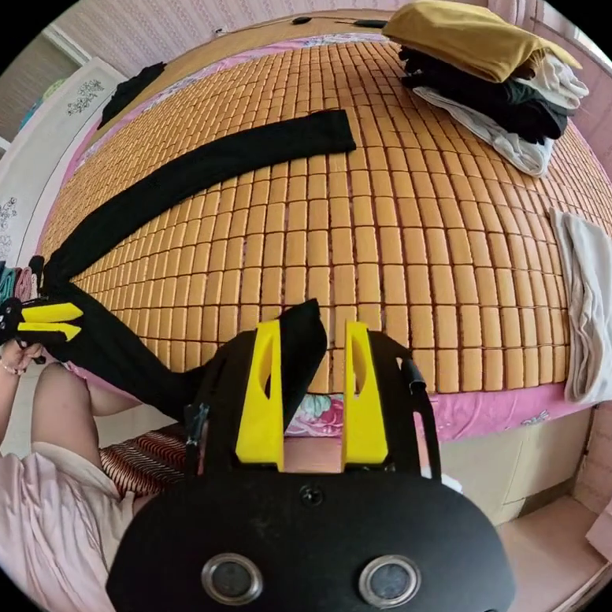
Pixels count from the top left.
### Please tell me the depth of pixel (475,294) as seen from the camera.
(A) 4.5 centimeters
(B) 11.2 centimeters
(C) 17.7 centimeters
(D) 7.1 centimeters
(C) 17.7 centimeters

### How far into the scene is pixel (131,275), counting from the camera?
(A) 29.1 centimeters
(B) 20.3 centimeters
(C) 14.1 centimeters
(A) 29.1 centimeters

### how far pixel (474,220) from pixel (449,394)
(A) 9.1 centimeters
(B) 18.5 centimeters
(B) 18.5 centimeters

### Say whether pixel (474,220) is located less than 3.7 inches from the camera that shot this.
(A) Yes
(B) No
(B) No

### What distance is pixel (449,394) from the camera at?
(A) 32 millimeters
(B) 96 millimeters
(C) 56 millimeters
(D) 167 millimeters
(D) 167 millimeters

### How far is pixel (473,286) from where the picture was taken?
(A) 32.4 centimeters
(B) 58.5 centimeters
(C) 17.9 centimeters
(C) 17.9 centimeters

